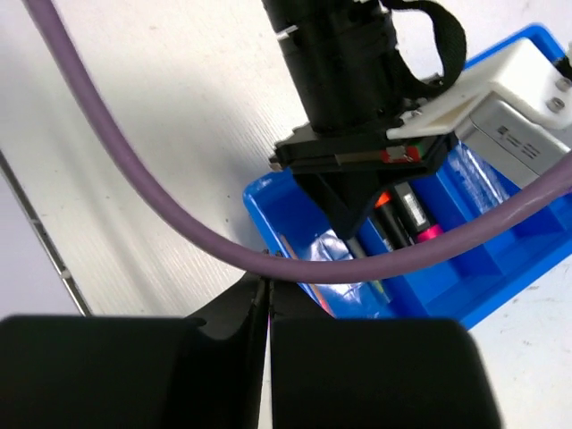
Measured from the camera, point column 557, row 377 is 0.373 m away.
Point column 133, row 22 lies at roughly 0.394 m from the camera.
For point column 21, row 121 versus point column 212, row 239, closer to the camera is point column 212, row 239.
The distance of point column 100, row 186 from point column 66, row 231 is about 0.056 m.
